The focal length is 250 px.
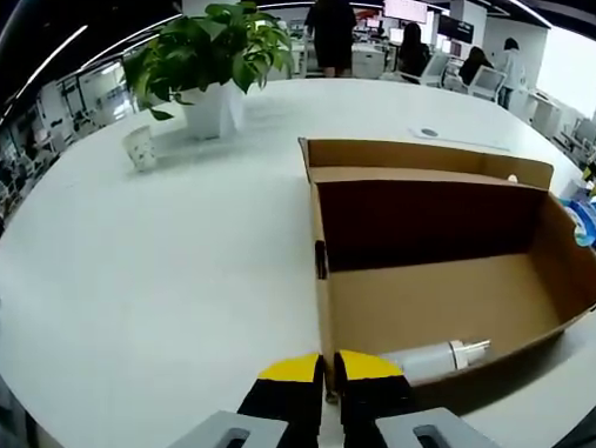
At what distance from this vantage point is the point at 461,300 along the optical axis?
190mm

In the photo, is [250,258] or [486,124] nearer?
[250,258]

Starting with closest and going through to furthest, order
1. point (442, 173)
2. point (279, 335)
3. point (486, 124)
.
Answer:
point (279, 335) → point (442, 173) → point (486, 124)

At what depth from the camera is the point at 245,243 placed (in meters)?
0.281

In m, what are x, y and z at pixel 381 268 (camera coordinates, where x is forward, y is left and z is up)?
(0.227, -0.080, -0.043)

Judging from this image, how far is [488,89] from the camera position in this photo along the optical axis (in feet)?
6.513

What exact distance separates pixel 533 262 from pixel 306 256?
28.8 centimetres

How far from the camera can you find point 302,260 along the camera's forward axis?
0.257 m

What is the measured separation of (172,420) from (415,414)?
0.208m

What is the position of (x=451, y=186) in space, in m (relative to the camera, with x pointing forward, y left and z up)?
(0.189, -0.135, 0.036)

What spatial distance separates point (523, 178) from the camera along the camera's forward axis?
0.764ft

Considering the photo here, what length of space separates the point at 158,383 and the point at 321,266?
19.3cm

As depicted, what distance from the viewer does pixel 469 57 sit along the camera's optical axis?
1.993 metres

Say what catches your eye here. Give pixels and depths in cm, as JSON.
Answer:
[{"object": "white table", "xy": [147, 269], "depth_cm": 26.6}, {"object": "white bottle", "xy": [435, 358], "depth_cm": 14.2}]

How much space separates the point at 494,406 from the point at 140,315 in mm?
364

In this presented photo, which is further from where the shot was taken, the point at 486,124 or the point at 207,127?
the point at 486,124

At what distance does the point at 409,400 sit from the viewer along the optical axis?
0.198ft

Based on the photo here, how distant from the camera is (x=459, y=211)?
0.665 ft
